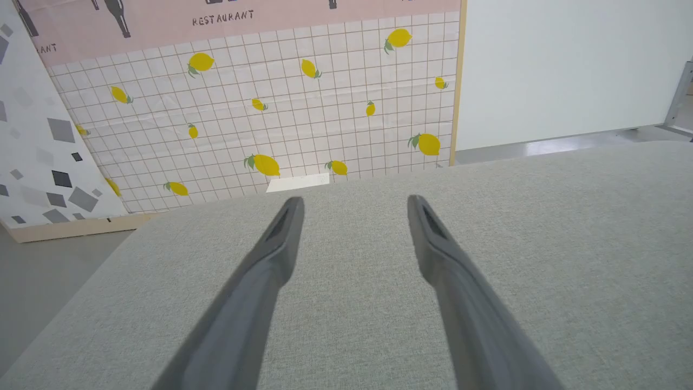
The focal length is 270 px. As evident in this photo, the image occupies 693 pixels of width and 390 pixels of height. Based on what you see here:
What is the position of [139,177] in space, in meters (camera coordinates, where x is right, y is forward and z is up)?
(-0.749, 0.944, 0.027)

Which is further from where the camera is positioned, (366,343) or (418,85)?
(418,85)

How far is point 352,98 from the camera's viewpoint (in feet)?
2.82

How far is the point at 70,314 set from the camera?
284 mm

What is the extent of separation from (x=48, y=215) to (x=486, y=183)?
1521mm

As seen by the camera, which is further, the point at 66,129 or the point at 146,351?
the point at 66,129

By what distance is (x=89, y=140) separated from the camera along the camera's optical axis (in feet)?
2.81

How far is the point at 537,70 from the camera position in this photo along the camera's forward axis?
1015mm

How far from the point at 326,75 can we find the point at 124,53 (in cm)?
59.0

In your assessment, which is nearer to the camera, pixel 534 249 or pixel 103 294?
pixel 534 249

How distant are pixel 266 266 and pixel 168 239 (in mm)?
387

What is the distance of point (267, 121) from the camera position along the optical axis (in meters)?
0.88

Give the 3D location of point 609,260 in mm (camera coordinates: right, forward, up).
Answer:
(249, 237, -71)

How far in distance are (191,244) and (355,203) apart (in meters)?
0.23

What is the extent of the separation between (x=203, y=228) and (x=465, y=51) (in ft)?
3.39

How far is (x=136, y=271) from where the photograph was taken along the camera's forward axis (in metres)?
0.33

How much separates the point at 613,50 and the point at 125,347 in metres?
1.63

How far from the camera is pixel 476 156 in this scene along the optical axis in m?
1.18

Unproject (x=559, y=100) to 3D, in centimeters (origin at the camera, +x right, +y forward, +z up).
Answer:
(90.0, 108.1, 35.7)

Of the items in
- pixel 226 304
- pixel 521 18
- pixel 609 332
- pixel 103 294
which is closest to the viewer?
pixel 226 304

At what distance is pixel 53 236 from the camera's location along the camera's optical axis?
1055 millimetres

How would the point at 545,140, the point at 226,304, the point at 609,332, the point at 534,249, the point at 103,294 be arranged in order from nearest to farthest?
the point at 226,304
the point at 609,332
the point at 534,249
the point at 103,294
the point at 545,140

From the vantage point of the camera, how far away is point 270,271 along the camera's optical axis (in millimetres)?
75
